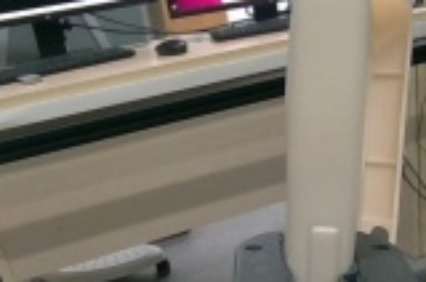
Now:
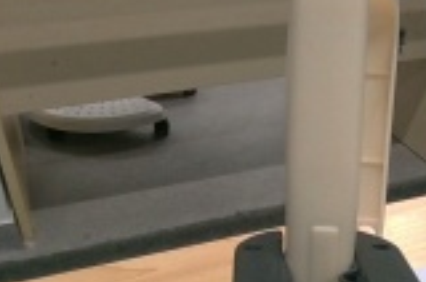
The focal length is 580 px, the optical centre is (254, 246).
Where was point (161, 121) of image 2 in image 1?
[161, 261]
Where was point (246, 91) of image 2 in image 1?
[236, 221]
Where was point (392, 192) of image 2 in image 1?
out of view
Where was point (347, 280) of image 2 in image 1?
on the gripper
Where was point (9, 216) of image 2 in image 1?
out of view
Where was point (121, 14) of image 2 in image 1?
[114, 178]
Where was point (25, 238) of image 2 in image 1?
out of view
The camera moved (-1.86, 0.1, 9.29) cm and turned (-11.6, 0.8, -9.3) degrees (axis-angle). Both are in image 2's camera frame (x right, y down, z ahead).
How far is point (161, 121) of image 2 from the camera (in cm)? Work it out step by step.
Same point in image 1: (161, 261)
Lens distortion: small
Corrected for the turn = (161, 261) rotated by (11.6, -0.8, 9.3) degrees = (159, 127)
Disparity in y = 127 - 121 = 6 px, too small to triangulate
Estimated depth ≈ 183.4 cm
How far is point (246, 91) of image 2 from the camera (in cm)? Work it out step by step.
Same point in image 1: (236, 221)
Lens distortion: small
Corrected for the turn = (236, 221) rotated by (11.6, -0.8, 9.3) degrees = (241, 98)
Disparity in y = 98 - 91 = 7 px, too small to triangulate
Estimated depth ≈ 212.5 cm
